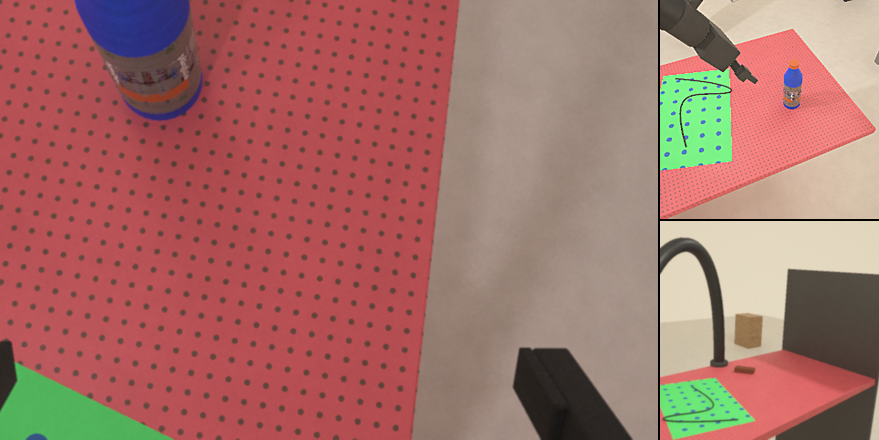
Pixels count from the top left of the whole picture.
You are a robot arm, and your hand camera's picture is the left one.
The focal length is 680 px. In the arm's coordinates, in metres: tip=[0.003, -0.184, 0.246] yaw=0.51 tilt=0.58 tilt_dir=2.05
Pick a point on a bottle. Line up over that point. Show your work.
Bottle: at (142, 27)
Spot straight below the gripper: (253, 346)
Gap right in the image: about -0.060 m
Gap up in the image: about 0.159 m
Image right, in the arm's axes = (cos(yaw), sin(yaw)) = (cos(0.51), sin(0.51)) = (0.873, 0.488)
Image up, in the arm's axes = (-sin(yaw), cos(yaw)) = (-0.488, 0.873)
Move = gap right * image right + gap up * image up = -0.060 * (0.873, 0.488) + 0.159 * (-0.488, 0.873) = (-0.130, 0.110) m
Target = tip + move = (0.003, -0.184) + (-0.130, 0.110) = (-0.127, -0.074) m
Distance to move = sqrt((-0.130)^2 + 0.110^2) = 0.170 m
Lined up before moving (within 0.02 m)? 0.170 >= 0.02, so no
